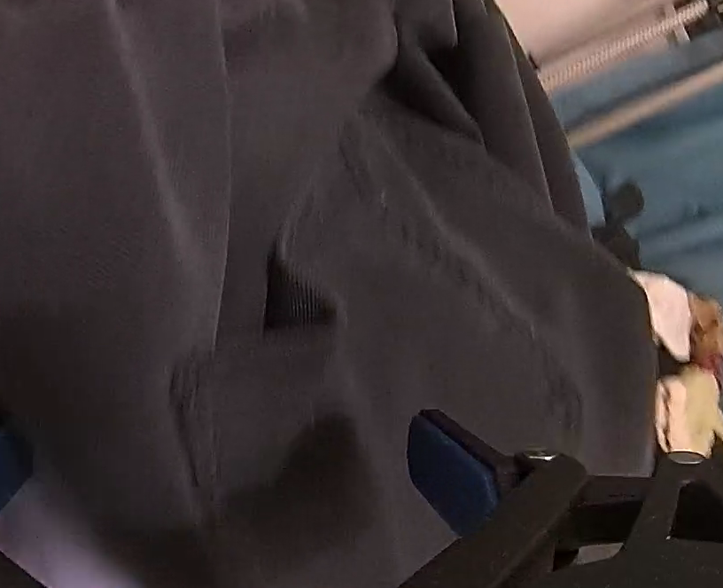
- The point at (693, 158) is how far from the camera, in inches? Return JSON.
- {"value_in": 52.7}
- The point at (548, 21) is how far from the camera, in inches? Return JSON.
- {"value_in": 55.6}
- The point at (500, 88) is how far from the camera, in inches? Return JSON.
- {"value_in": 12.1}
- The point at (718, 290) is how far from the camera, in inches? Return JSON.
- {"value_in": 55.4}
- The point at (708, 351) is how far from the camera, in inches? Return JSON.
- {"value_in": 50.6}
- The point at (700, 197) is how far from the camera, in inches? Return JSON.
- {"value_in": 54.0}
